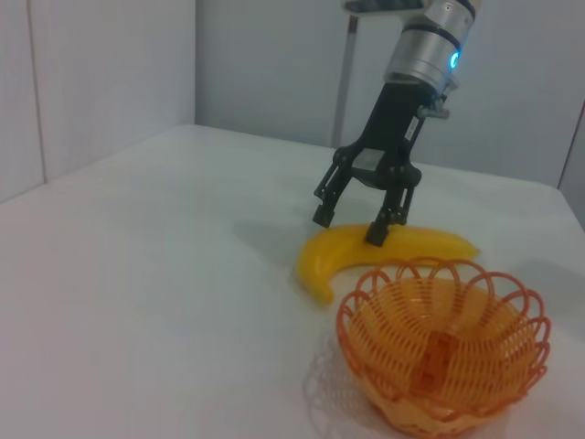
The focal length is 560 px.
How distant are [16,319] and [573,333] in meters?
0.42

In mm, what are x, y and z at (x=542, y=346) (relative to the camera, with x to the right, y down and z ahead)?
(153, 74, 336)

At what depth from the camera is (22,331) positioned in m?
0.38

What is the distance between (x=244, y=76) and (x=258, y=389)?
644 millimetres

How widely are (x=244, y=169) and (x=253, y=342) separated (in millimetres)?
381

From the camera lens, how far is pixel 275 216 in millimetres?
600

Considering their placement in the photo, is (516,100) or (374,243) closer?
(374,243)

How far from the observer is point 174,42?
82.2 centimetres

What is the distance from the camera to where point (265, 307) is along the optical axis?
1.418 ft

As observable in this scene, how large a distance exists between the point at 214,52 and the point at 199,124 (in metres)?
0.12

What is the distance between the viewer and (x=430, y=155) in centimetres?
92.9

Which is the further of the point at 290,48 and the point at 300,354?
the point at 290,48

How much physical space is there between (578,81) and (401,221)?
1.725ft

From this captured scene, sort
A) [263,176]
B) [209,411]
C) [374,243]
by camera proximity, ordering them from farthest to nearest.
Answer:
1. [263,176]
2. [374,243]
3. [209,411]

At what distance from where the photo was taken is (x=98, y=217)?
1.821 feet

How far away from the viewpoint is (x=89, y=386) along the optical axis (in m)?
0.34

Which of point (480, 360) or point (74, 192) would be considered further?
point (74, 192)

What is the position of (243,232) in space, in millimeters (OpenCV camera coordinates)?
(-43, 11, 554)

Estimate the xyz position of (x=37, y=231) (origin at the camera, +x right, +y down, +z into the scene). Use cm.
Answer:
(-22.7, 0.9, 51.4)

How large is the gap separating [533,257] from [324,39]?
455 millimetres

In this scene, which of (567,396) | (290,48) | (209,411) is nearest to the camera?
(209,411)

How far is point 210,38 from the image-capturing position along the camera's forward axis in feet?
2.90

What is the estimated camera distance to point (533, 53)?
84.0 cm
